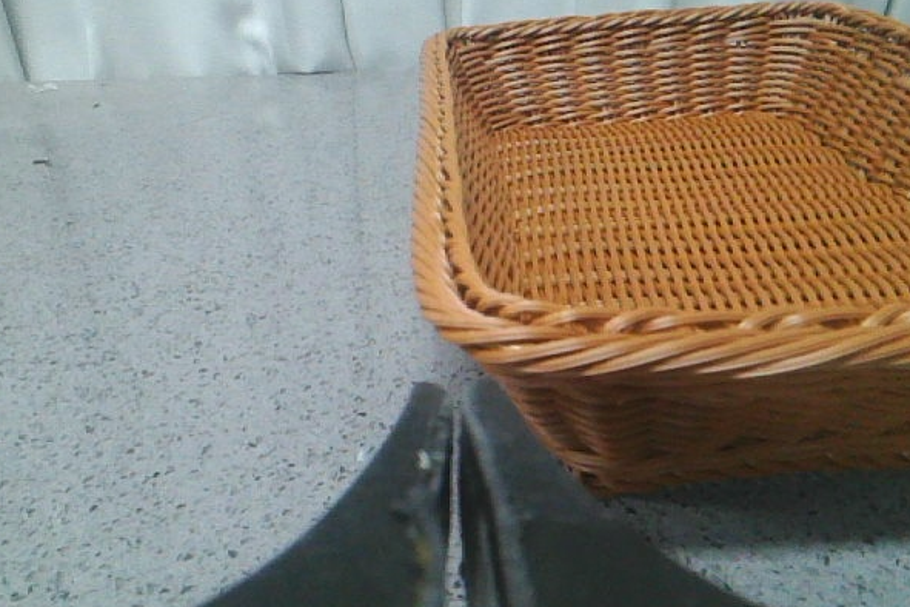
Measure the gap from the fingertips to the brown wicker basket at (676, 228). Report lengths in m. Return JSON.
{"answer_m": 0.230}
